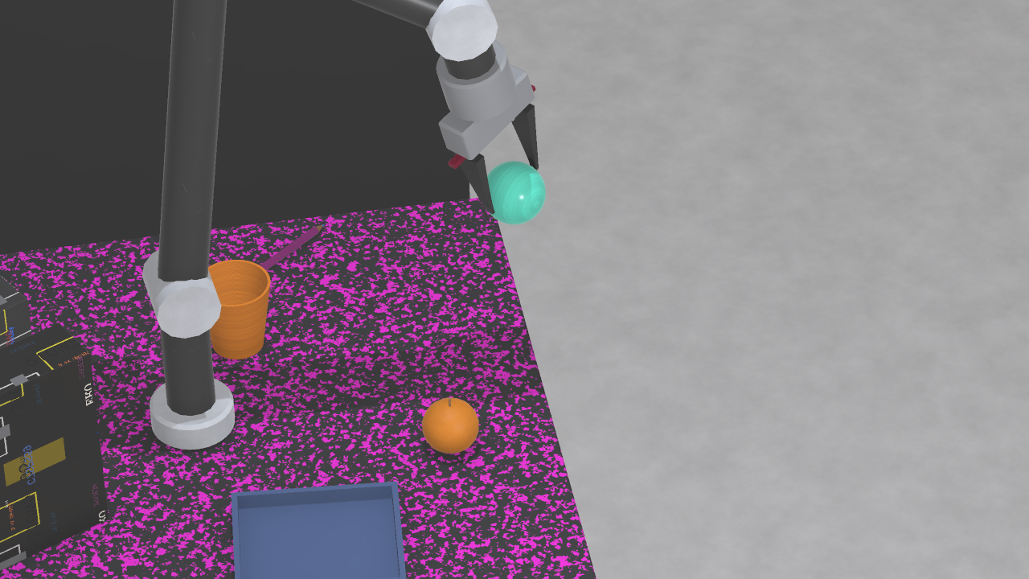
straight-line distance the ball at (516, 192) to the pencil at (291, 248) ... 41cm
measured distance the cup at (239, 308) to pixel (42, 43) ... 51cm
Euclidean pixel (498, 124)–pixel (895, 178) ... 174cm
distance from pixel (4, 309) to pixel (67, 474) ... 18cm
